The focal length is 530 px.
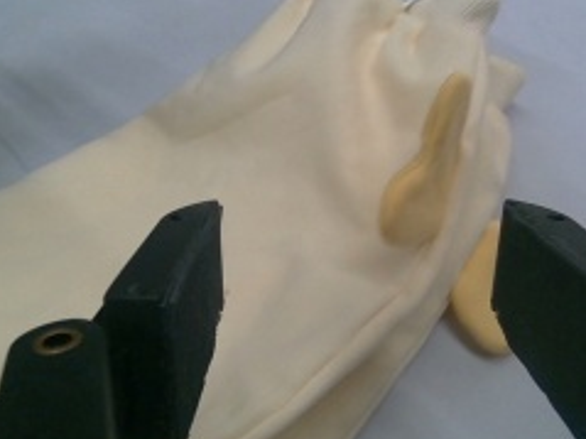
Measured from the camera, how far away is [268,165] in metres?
0.19

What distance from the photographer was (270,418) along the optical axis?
0.416 ft

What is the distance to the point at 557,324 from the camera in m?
0.08

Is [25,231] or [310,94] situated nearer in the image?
[310,94]

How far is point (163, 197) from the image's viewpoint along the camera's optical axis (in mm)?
212

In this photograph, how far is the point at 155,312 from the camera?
0.225 ft

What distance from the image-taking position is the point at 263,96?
193mm

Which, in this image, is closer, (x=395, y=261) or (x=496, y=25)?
(x=395, y=261)

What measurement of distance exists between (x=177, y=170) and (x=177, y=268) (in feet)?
0.49

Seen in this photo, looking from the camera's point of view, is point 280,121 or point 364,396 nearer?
point 364,396

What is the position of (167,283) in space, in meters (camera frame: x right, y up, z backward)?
(-0.017, -0.009, -0.072)

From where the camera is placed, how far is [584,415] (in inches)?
2.90

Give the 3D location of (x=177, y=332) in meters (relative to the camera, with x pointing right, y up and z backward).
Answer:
(-0.015, -0.015, -0.071)

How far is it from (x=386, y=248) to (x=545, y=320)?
0.239ft

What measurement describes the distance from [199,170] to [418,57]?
0.311 feet

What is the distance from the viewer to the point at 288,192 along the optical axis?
0.608 feet

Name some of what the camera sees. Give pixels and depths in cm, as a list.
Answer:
- garment (263, 153): 19.6 cm

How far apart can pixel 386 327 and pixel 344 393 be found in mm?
23
